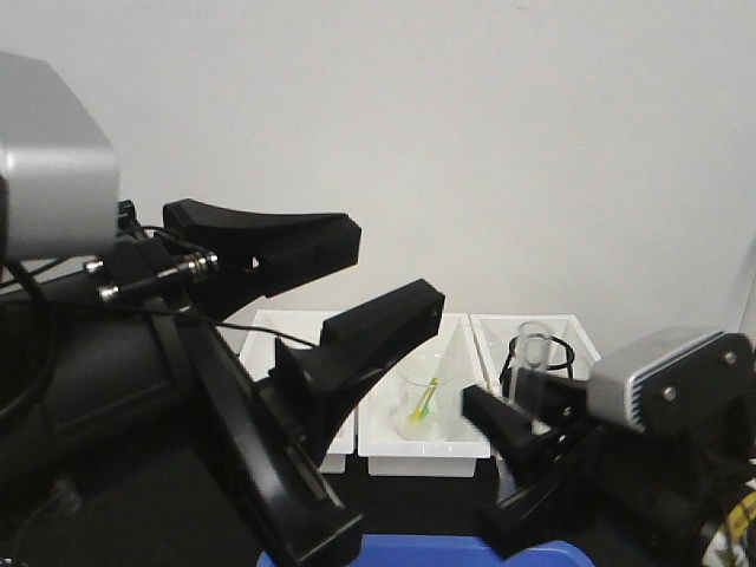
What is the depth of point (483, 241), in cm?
87.6
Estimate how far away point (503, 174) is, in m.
0.835
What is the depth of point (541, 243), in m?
0.876
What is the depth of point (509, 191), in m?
0.844
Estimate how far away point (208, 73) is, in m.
0.789
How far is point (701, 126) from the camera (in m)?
0.808
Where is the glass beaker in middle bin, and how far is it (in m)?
(424, 421), 0.801 m
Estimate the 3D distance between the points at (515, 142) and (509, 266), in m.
0.188
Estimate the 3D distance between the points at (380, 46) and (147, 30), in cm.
30.9
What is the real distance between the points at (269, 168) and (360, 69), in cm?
18.8
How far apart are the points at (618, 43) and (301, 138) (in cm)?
44.1
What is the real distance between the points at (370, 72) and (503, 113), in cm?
19.2
